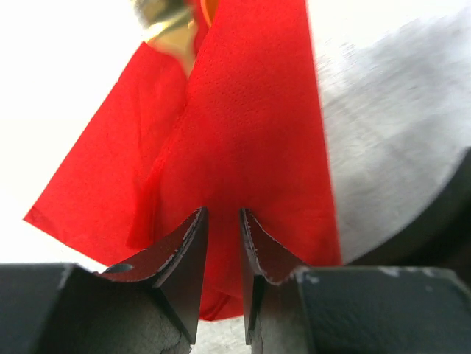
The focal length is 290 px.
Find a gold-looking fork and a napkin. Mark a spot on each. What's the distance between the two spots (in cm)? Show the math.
Gold-looking fork: at (169, 22), depth: about 13.4 cm
Napkin: at (226, 139), depth: about 14.1 cm
Gap across the image: about 6.0 cm
Depth gap = 14.1 - 13.4 = 0.7 cm
Distance = sqrt(gap across the image^2 + depth gap^2) = sqrt(6.0^2 + 0.7^2) = 6.0 cm
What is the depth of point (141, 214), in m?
0.15
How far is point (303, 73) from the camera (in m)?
0.14
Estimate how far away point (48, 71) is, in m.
0.14
